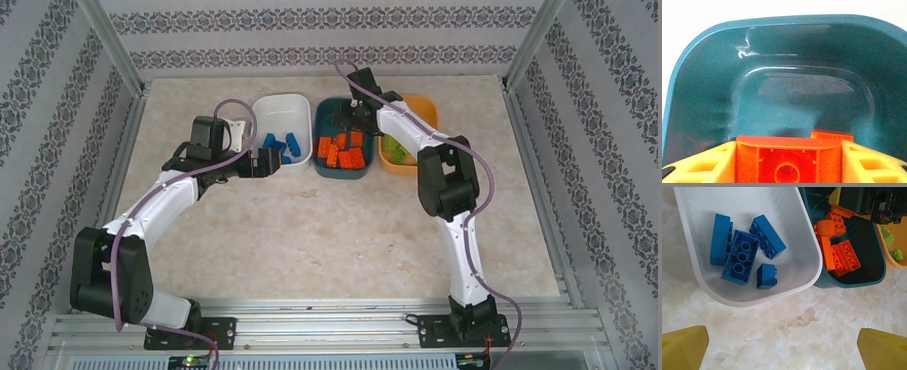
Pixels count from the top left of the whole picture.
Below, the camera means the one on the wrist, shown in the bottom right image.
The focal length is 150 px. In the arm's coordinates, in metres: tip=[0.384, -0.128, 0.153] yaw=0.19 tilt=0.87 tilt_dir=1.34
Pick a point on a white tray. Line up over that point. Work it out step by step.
White tray: pixel (809, 276)
Going straight down, the gripper lands at: (740, 331)
Offset right in the image ≈ 0.079 m
Offset up in the image ≈ 0.076 m
Image right, in the arm's axes = (cos(yaw), sin(yaw)) = (cos(0.19), sin(0.19)) = (0.982, 0.189)
Image up, in the arm's axes = (-sin(yaw), cos(yaw)) = (-0.189, 0.982)
Move = offset right × image right + offset up × image up = 0.079 × (0.982, 0.189) + 0.076 × (-0.189, 0.982) = (0.063, 0.090) m
Target = tip + move = (0.384, -0.128) + (0.063, 0.090) = (0.447, -0.038) m
Length of the move = √(0.063² + 0.090²) = 0.110 m
Lined up to begin with (within 0.02 m)? 0.110 ≥ 0.02, so no
